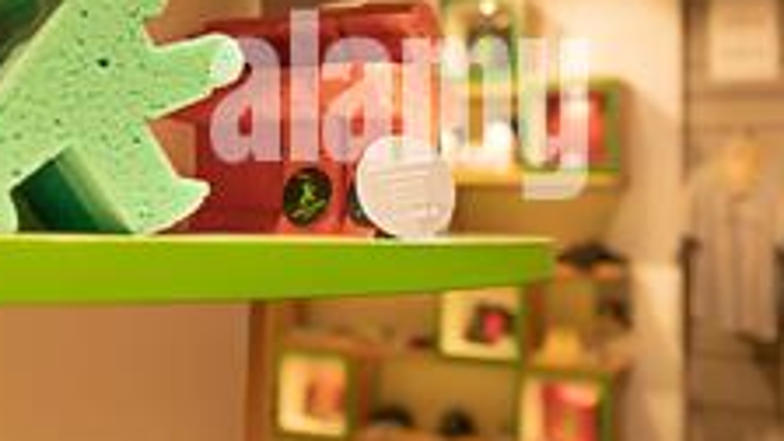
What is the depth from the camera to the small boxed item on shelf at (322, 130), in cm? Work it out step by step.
Edges: (173, 118), (439, 116)
True span across the view ≈ 17.1 cm
Span in the image = √((439 - 173)² + (118 - 116)²) = 266 px
Focal length ≈ 950 px
Distance = focal length · true span / span in the image = 950 · 17.1 / 266 = 61.1 cm
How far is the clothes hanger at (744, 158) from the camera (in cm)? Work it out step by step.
Edges: (740, 132), (740, 191)
True span across the view ≈ 19.9 cm
Span in the image = 191 - 132 = 59 px
Distance = focal length · true span / span in the image = 950 · 19.9 / 59 = 320.4 cm
